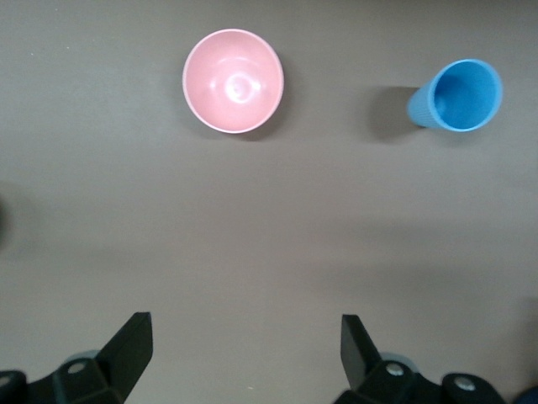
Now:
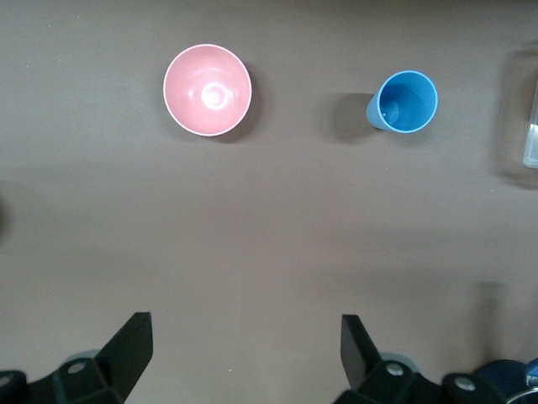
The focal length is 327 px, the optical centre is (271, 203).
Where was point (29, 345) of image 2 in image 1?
[33, 358]
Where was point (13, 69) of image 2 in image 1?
[16, 57]
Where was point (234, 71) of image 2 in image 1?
[263, 60]
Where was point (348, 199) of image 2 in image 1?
[385, 204]
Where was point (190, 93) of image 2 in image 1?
[212, 85]
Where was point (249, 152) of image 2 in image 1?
[276, 151]
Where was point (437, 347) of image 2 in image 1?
[478, 366]
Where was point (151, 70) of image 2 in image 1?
[169, 59]
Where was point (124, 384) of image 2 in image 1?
on the gripper
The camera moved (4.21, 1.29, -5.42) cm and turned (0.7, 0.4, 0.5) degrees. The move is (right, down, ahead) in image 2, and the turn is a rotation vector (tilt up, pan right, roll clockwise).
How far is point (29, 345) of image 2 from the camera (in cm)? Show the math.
Match in image 1: (33, 358)
Lens distortion: small
Without the rotation = (33, 358) rotated by (-0.7, -0.4, -0.5) degrees = (29, 366)
Shift in y = 366 - 345 = 21 px
Pixels from centre = 366 - 203 = 163 px
Depth = (focal length * move down - pixels from centre * move ahead) / shift = (327 * 1.29 - 163 * (-5.42)) / 21 = (421.83 - (-883.46)) / 21 = 1305.29 / 21 = 62.2 cm
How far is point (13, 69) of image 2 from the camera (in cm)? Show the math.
Match in image 1: (16, 57)
Lens distortion: small
Without the rotation = (16, 57) rotated by (-0.7, -0.4, -0.5) degrees = (12, 63)
Shift in y = 63 - 69 = -6 px, too small to triangulate
Depth: about 55.1 cm
